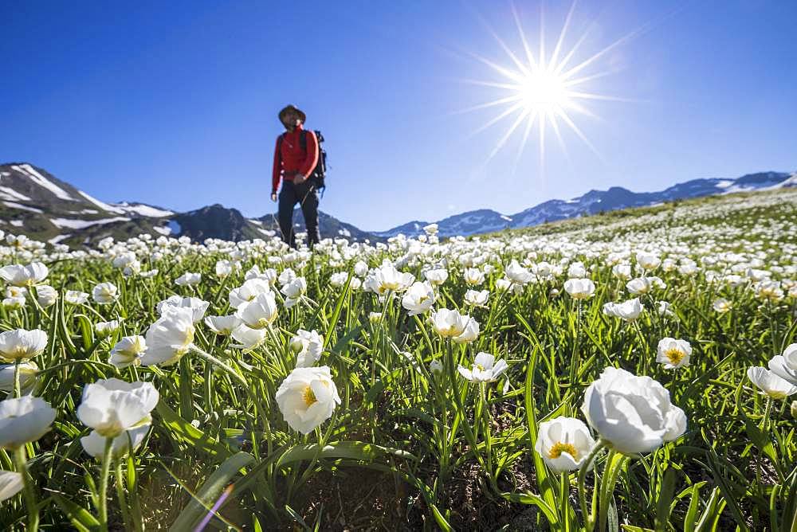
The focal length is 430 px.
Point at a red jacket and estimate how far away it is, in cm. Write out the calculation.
Location: (293, 157)
Edge pixels: (271, 190), (311, 131)
Size in pixels = sqrt((311 - 271)^2 + (190 - 131)^2) = 71 px
Physical size: about 74.8 cm
Depth = focal length * physical size / size in pixels = 430 * 74.8 / 71 = 453.0 cm
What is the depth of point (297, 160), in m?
4.513
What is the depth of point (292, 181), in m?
4.478
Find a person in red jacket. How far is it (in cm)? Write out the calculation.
Location: (295, 175)
Edge pixels: (292, 105), (295, 247)
Size in pixels = sqrt((295 - 292)^2 + (247 - 105)^2) = 142 px
Physical size: about 148.6 cm
Depth = focal length * physical size / size in pixels = 430 * 148.6 / 142 = 450.0 cm
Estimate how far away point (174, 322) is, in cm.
125.2
